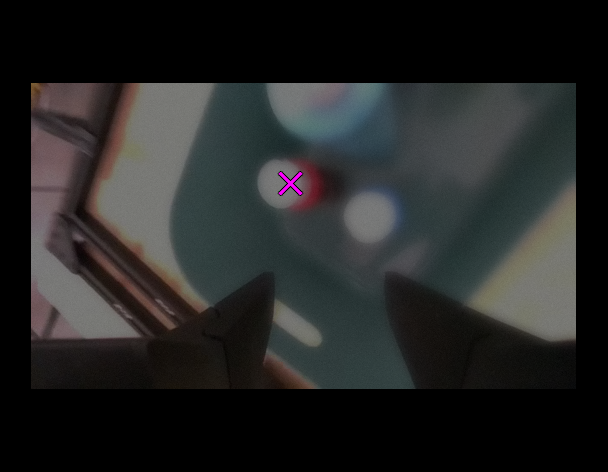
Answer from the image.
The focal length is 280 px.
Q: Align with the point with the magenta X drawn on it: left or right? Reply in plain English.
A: Left!
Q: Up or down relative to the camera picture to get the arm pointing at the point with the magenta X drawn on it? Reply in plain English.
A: Up, as the camera sees it.
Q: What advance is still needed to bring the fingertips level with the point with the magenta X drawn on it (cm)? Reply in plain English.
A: About 6.4 cm, forward only.
